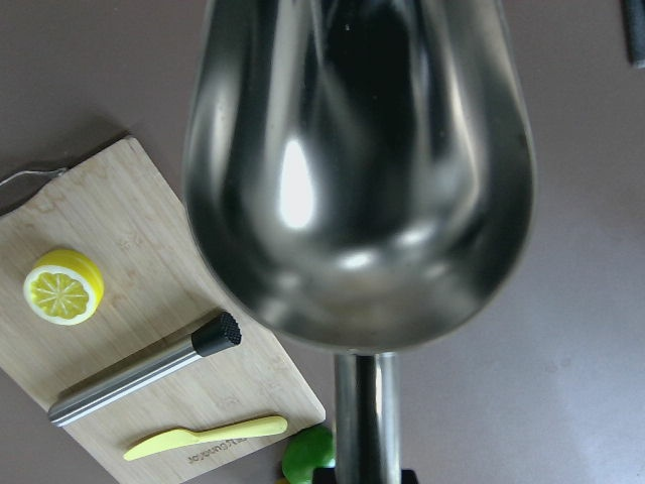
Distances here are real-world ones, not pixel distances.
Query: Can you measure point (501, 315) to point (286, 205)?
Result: Approximately 40.2 centimetres.
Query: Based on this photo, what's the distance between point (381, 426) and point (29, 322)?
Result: Approximately 42.0 centimetres.
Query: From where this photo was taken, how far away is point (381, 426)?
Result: Approximately 10.2 centimetres.
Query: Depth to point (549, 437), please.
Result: Approximately 52.3 centimetres.
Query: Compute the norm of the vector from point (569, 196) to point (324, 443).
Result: Approximately 33.0 centimetres.
